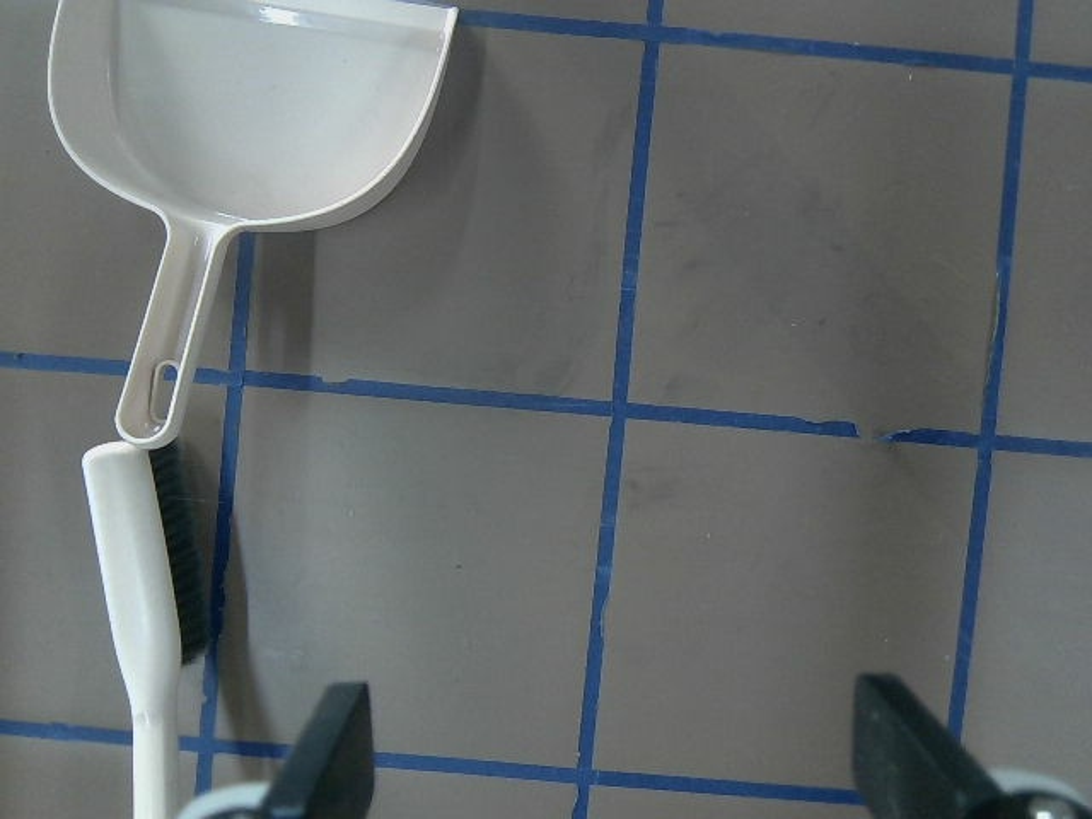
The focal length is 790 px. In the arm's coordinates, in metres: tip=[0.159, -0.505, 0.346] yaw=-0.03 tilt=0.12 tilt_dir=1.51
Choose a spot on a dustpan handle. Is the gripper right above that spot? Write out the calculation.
Dustpan handle: pixel (183, 290)
Going straight down, the gripper lands at: (569, 516)
Error right in the picture ~ -0.220 m
Error up in the picture ~ 0.138 m
Picture right, in the arm's axes = (cos(yaw), sin(yaw)) = (cos(-0.03), sin(-0.03)) = (1.000, -0.030)
Picture up, in the arm's axes = (-sin(yaw), cos(yaw)) = (0.030, 1.000)
Move = error right * picture right + error up * picture up = -0.220 * (1.000, -0.030) + 0.138 * (0.030, 1.000) = (-0.216, 0.145) m
Target = tip + move = (0.159, -0.505) + (-0.216, 0.145) = (-0.057, -0.360) m
Length of the move = sqrt((-0.216)**2 + 0.145**2) = 0.260 m
Lined up (within 0.02 m)? 0.260 >= 0.02, so no
